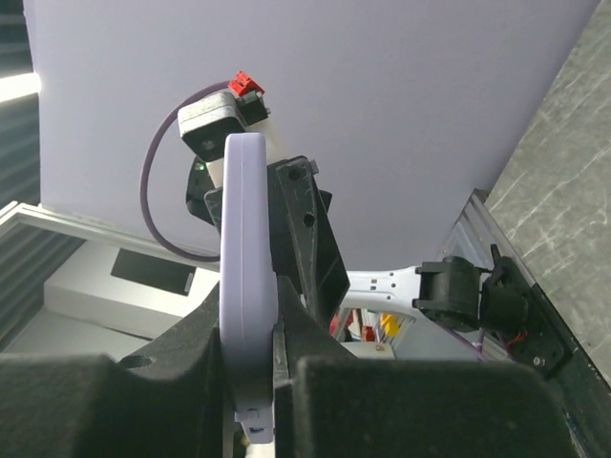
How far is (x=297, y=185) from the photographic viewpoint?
27.9 cm

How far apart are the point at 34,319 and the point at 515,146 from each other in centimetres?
376.3

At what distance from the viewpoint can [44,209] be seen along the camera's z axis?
87.6 centimetres

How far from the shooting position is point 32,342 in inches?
123.84

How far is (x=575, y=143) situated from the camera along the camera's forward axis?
1.921 ft

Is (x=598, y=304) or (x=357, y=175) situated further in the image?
(x=357, y=175)

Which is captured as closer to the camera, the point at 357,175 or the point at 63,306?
the point at 357,175

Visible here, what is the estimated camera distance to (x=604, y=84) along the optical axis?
55.9 centimetres

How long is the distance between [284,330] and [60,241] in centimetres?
398.0

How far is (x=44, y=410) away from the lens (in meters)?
0.030

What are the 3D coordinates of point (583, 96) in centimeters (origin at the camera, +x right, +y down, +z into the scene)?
(38.2, -18.2, 59.3)

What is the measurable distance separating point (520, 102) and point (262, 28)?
1.491 feet

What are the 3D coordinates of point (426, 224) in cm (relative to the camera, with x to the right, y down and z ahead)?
(24.3, -0.9, 86.0)

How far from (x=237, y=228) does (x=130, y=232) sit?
34.66 inches

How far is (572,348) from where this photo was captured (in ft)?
1.634

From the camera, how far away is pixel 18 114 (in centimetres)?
257.7

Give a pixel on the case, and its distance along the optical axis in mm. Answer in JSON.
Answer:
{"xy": [246, 239], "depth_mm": 102}

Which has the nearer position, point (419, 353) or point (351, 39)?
point (351, 39)
